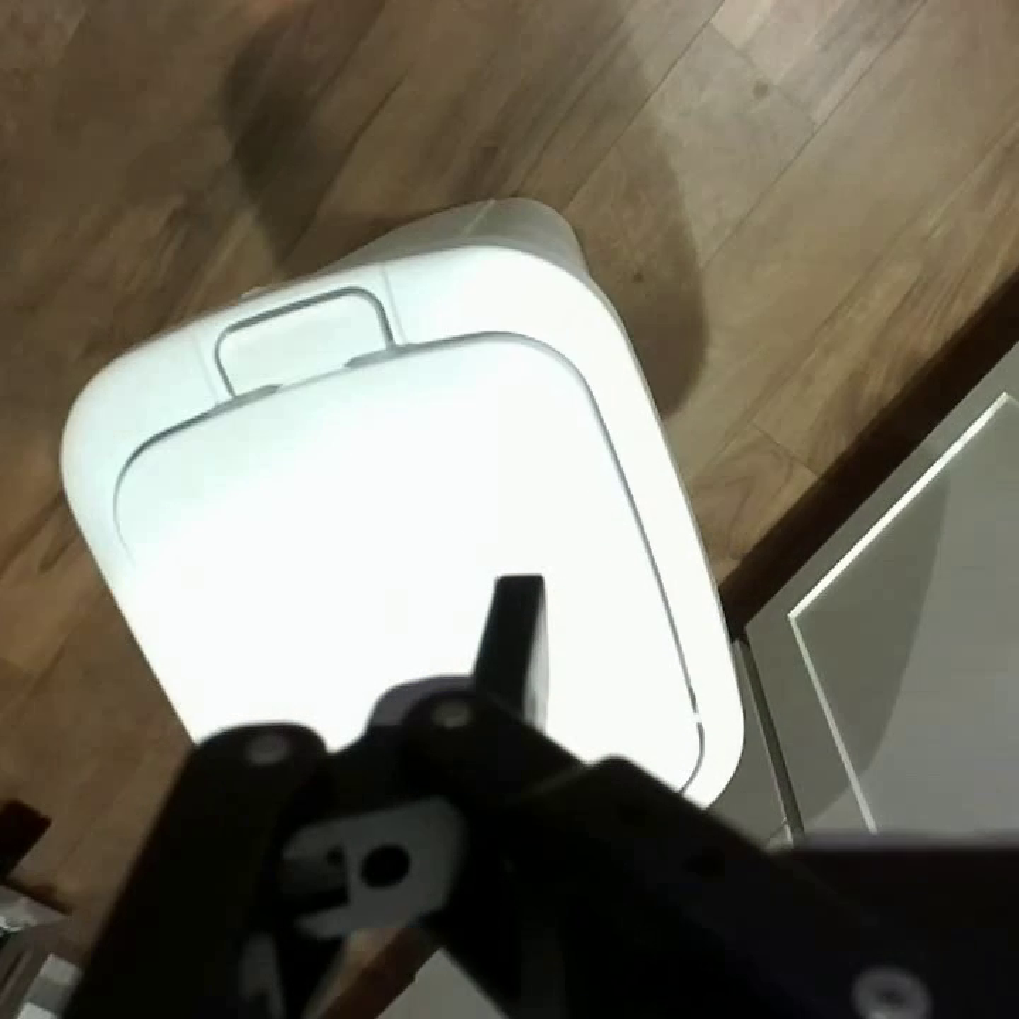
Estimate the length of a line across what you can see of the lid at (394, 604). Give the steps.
True span ≈ 28.6 cm
Edges: (153, 666), (644, 540)
Apparent span = √((644 − 153)² + (666 − 540)²) = 507 px
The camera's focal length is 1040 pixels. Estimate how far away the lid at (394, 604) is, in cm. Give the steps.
Distance = focal length × true span / apparent span = 1040 × 28.6 / 507 = 58.7 cm
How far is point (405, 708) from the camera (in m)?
0.115
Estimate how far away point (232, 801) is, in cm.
9.8
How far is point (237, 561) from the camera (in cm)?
55.7
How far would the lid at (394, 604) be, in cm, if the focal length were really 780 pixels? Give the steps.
Distance = focal length × true span / apparent span = 780 × 28.6 / 507 = 44.0 cm
